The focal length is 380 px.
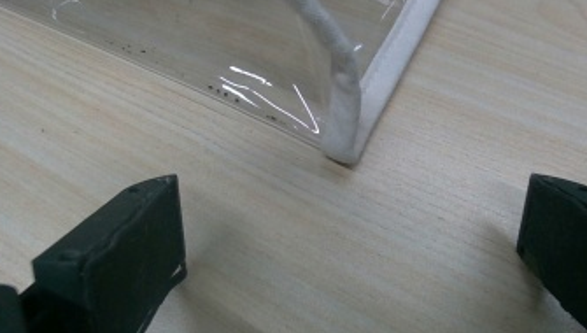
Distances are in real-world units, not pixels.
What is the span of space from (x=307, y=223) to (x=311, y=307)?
0.072 feet

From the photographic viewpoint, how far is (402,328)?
0.090 m

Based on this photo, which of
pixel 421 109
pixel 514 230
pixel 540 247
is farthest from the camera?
pixel 421 109

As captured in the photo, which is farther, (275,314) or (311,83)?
(311,83)

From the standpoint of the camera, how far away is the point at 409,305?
0.092 m

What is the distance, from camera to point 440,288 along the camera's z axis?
0.093 m

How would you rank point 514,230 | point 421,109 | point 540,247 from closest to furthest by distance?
point 540,247, point 514,230, point 421,109

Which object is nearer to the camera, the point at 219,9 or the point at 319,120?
the point at 319,120

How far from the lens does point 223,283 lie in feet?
0.325

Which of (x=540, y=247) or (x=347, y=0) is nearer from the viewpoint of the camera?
(x=540, y=247)

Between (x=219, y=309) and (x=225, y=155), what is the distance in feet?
0.147

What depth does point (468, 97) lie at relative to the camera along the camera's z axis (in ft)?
0.394

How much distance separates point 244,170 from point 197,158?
0.051 ft

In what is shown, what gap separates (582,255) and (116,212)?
0.083 metres

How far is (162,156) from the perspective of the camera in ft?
0.392

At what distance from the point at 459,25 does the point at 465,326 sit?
0.341ft

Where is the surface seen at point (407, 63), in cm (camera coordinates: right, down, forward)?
(4.0, -3.6, 13.0)

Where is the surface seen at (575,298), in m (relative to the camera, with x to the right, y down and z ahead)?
(0.054, 0.025, 0.069)

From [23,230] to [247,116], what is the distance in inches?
2.81

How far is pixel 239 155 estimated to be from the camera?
0.117 meters

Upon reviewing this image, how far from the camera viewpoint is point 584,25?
0.429 feet

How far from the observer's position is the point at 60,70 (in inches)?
5.57

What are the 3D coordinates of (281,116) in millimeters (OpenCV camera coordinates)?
(-4, -16, 123)
